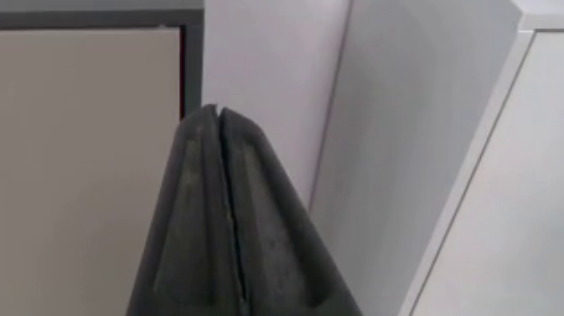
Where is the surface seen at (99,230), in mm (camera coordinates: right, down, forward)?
(-110, 44, 340)

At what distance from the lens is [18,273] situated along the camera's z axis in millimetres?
359

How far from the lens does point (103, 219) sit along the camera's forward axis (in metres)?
0.34

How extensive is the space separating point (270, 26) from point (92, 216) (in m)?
0.28

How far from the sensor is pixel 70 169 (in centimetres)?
30.4

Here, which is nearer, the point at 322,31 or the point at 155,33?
the point at 155,33

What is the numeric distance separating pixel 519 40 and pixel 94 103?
203 millimetres

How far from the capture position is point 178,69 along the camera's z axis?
0.28m

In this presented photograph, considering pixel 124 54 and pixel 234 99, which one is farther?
pixel 234 99

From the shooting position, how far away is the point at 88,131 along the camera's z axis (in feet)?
0.95

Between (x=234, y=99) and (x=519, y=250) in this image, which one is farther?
(x=234, y=99)

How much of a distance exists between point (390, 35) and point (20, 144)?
0.910 ft

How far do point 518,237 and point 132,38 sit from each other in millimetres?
278

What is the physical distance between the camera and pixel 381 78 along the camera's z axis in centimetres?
46.4

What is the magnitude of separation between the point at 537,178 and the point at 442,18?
0.11 m

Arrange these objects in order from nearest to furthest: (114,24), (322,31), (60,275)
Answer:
(114,24) < (60,275) < (322,31)

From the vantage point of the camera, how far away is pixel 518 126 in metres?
0.33

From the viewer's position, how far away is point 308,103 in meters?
0.60

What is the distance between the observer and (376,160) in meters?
0.48

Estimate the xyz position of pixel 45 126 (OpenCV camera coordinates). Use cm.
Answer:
(-12.0, -1.6, 28.3)

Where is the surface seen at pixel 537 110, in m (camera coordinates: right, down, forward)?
(0.128, -0.025, 0.328)

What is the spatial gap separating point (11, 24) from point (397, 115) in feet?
0.91

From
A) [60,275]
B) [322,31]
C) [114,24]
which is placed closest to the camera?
[114,24]
